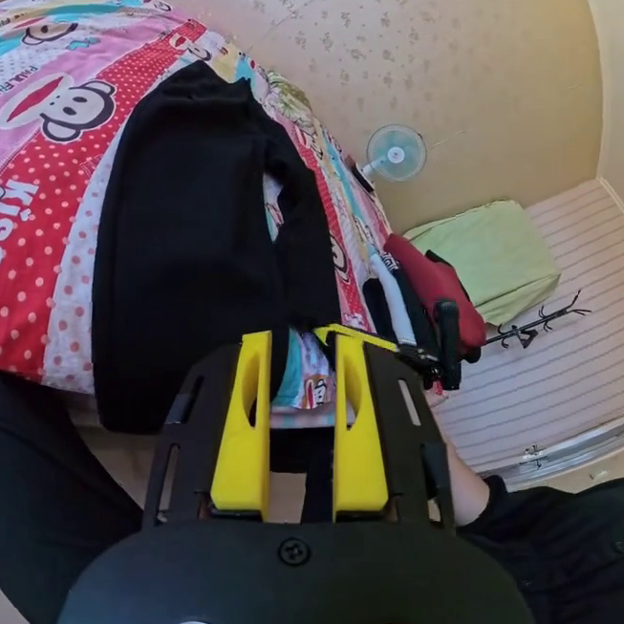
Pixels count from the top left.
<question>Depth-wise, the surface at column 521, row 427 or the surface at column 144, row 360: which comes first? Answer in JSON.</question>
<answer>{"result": "surface at column 144, row 360"}</answer>
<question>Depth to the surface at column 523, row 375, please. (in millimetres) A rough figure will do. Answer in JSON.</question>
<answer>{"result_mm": 1612}</answer>
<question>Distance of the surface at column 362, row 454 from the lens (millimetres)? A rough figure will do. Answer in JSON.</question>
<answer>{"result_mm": 69}</answer>
